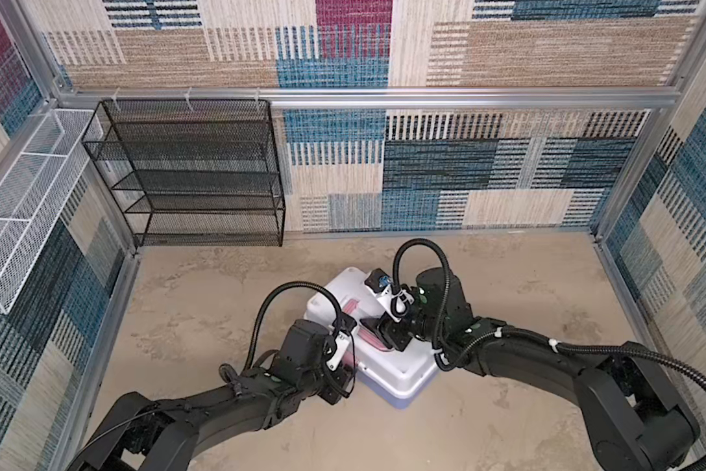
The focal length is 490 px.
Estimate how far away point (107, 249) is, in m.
1.174
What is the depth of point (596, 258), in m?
1.184
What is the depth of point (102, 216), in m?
1.153
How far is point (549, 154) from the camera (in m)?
1.110
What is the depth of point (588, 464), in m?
0.874
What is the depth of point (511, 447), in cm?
89.9
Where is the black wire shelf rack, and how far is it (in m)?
(183, 173), 1.129 m
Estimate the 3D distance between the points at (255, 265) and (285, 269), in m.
0.070
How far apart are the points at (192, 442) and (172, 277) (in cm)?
74.8
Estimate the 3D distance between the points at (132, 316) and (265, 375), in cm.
54.2
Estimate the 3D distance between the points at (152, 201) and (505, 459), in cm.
94.1
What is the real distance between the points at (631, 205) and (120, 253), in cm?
124.3
